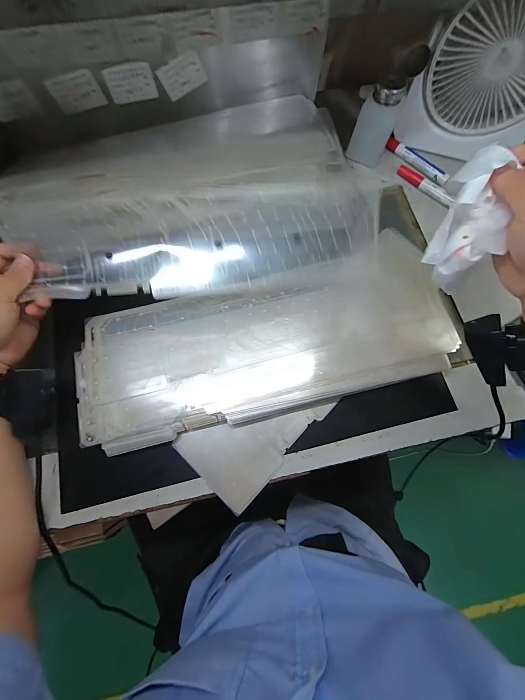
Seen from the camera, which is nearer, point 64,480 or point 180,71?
point 64,480

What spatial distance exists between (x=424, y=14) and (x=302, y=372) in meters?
0.617

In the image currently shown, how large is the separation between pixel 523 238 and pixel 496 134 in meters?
0.326

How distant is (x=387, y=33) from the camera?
463mm

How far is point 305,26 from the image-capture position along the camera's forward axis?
13.64 inches

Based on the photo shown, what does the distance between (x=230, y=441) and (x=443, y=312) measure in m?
0.311

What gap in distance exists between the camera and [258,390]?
0.310 meters

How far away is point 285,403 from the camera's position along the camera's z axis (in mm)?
313

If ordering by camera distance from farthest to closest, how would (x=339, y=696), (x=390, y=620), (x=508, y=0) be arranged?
(x=508, y=0) > (x=390, y=620) > (x=339, y=696)

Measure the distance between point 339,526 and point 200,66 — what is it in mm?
721

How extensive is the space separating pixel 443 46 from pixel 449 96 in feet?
0.202

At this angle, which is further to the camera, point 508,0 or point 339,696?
point 508,0

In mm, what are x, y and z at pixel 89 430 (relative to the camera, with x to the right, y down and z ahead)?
(-191, 89, 298)

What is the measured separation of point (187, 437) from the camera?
31.7 centimetres

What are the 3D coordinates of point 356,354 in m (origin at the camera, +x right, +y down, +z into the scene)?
(0.112, 0.006, 0.323)

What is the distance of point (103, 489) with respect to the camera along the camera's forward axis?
1.014ft

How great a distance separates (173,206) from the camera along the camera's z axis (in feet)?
0.991

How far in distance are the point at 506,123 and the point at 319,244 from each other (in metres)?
0.360

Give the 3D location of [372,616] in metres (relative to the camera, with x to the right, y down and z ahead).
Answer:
(0.110, 0.267, 0.270)

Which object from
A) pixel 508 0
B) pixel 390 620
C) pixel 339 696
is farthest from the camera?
pixel 508 0

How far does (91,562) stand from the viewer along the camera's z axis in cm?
84.5

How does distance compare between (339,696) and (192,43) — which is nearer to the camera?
(339,696)

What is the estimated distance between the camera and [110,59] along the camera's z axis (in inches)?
12.83
